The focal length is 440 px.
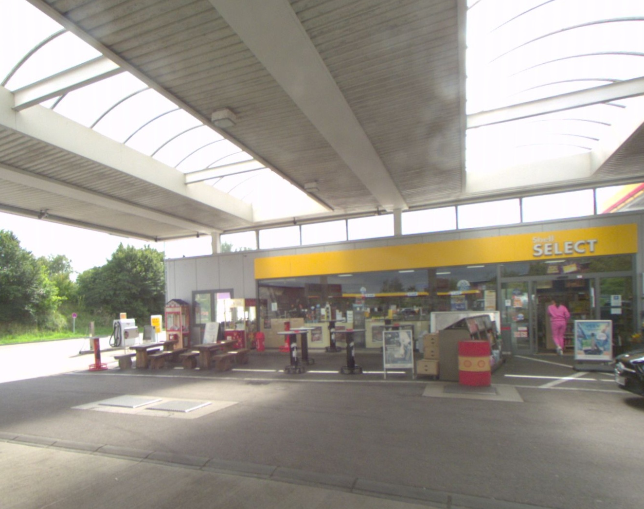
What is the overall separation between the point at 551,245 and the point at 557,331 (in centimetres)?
252

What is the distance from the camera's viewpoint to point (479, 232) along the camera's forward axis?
602 inches

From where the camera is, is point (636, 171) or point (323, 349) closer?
point (636, 171)

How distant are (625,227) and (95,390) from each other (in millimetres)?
14894

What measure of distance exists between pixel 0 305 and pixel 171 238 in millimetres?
19359

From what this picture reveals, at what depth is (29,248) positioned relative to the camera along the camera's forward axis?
30.7 metres

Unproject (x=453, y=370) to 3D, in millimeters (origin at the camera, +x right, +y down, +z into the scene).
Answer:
(2669, 2480, 9918)

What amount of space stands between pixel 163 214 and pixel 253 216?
378cm

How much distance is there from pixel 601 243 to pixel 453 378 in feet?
23.6

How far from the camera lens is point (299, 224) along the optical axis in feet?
57.3

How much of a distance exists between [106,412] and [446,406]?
6038 mm

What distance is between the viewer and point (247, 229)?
17.8m

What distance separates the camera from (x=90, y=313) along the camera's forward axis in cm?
3625

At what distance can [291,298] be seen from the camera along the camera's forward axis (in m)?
21.3

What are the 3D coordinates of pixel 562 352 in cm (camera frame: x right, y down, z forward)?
(669, 290, 1414)

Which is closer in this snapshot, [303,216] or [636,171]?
[636,171]

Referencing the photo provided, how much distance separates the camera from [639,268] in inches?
556

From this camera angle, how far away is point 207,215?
14.8 m

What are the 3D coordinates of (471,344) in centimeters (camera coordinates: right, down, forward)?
(310, 199, 1025)

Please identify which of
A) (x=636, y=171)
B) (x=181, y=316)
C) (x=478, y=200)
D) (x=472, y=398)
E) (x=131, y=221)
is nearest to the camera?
(x=472, y=398)

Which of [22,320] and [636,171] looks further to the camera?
[22,320]

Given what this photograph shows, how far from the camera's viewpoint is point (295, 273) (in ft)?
55.1

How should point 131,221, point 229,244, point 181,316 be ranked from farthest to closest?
1. point 229,244
2. point 181,316
3. point 131,221
